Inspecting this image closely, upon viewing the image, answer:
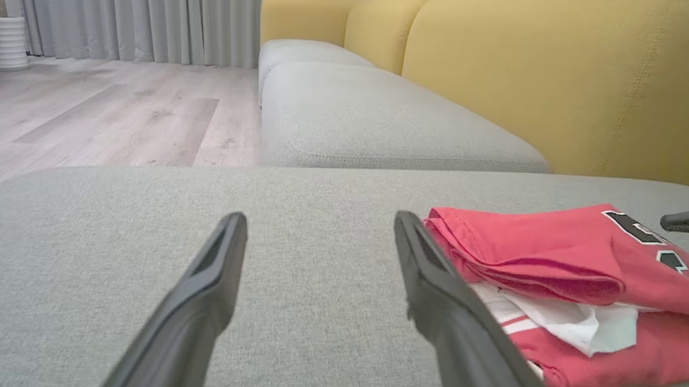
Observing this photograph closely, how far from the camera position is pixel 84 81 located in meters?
2.33

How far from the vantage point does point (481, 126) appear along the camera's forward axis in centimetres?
86.7

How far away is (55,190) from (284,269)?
0.28 metres

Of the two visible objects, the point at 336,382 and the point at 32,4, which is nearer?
the point at 336,382

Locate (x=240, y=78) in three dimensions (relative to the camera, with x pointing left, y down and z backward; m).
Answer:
(0.843, -0.932, -2.950)

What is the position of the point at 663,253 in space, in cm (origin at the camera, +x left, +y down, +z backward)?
(-23.6, 4.4, -28.1)

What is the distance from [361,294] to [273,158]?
0.52 meters

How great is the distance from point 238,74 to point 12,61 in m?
1.60

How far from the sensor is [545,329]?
22.2 cm

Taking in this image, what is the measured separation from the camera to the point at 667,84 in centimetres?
65.9

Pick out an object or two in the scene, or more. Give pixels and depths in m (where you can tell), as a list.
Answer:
- garment (563, 250)
- yellow backrest (578, 67): 0.764 m

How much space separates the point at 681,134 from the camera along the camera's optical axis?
710mm

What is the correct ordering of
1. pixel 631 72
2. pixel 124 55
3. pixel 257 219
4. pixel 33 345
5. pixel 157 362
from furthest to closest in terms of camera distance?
pixel 124 55 > pixel 631 72 > pixel 257 219 > pixel 33 345 > pixel 157 362

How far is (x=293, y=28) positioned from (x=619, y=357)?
278.5cm

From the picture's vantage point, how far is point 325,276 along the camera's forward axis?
0.887 feet

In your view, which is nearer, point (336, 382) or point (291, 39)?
point (336, 382)

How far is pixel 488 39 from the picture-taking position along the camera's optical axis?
3.483 ft

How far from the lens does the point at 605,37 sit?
71.3cm
